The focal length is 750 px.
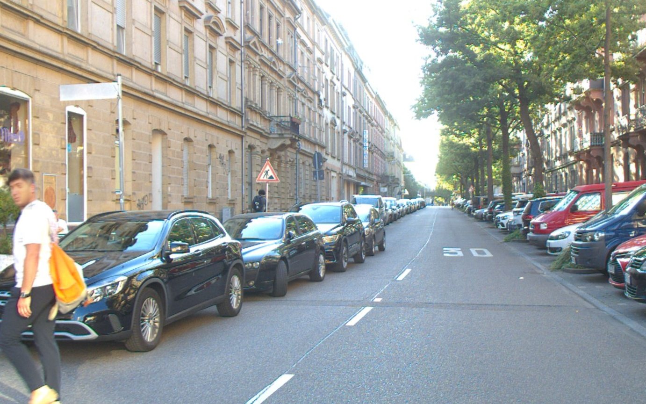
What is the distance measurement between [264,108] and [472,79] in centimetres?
1515

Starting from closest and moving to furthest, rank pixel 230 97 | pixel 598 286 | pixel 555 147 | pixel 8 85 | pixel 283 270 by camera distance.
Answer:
pixel 283 270 < pixel 598 286 < pixel 8 85 < pixel 230 97 < pixel 555 147

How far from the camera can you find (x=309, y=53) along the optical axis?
174 feet

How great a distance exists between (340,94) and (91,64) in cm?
5019

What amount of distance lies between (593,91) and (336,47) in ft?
79.4

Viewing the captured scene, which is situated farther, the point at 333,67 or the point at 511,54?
the point at 333,67

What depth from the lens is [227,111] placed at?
107 feet

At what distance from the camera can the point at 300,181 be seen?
49.0m

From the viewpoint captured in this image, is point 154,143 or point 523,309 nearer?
point 523,309

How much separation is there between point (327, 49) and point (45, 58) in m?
45.4

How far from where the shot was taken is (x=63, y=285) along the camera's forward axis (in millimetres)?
5566

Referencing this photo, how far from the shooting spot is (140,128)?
2317 centimetres

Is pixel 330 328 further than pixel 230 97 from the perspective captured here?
No

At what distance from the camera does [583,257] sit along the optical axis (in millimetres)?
15304

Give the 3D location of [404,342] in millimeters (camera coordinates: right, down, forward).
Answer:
(944, 1551, 8761)

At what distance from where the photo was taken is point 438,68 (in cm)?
2848

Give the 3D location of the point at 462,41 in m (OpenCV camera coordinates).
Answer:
(5.24, -5.70, 28.14)

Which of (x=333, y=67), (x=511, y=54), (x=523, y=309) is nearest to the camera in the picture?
(x=523, y=309)

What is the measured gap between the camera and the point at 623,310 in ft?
36.4

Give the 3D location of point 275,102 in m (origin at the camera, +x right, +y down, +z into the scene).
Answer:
(-2.63, -5.25, 41.99)

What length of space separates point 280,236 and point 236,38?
20.7 metres

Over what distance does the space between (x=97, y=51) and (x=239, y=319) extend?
12.0 meters

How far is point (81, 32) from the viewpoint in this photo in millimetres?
19817
